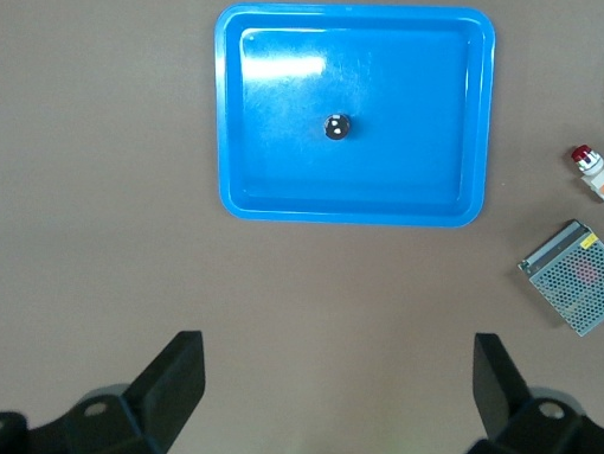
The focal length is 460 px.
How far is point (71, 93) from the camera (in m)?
0.593
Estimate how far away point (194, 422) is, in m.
0.679
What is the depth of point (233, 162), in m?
0.586
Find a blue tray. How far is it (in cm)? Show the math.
Position in the image: (402, 70)
Opposite edges: (217, 112), (489, 117)
Span in the image = √((489 − 217)² + (117 − 112)²) = 272 px
True span ≈ 33.4 cm
Depth = focal length × true span ÷ span in the image = 460 × 33.4 ÷ 272 = 56.5 cm
